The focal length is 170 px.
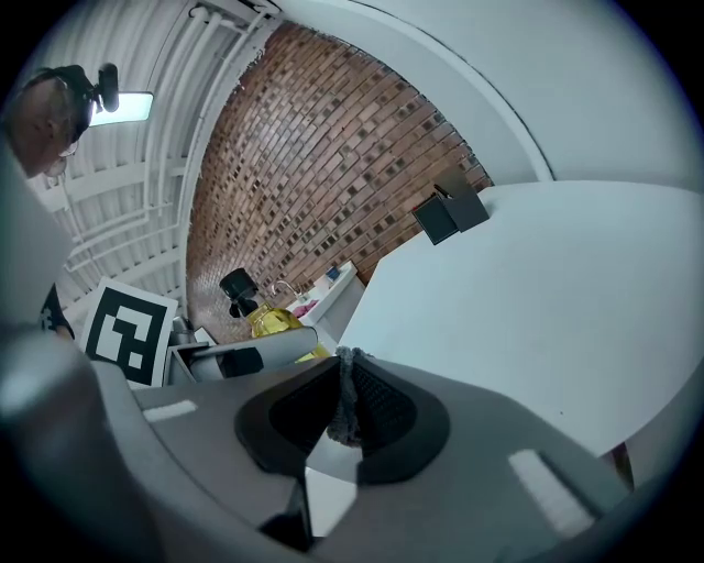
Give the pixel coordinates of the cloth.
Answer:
(348, 396)

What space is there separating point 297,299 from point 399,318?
103.9cm

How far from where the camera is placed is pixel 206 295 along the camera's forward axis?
7.132 feet

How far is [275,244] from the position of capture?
44.79 inches

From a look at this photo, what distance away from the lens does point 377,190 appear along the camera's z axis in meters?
0.75

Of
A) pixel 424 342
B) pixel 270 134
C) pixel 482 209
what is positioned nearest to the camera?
pixel 424 342

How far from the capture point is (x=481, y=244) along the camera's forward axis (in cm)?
26.1

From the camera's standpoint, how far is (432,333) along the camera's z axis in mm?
195

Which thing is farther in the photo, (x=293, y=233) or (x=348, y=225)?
(x=293, y=233)

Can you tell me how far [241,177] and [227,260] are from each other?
34.29 inches

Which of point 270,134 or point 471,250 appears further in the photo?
point 270,134

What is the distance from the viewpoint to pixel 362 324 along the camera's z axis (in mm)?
358

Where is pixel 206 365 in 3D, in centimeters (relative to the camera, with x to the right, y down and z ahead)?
(-10.4, 6.6, 9.0)

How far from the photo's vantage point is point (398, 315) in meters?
0.29

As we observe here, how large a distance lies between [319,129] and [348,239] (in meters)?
0.62

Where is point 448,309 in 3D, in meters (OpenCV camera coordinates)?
(0.138, 0.047, 0.207)

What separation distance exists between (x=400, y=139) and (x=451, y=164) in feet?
0.82

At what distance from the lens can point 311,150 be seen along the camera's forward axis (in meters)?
0.76
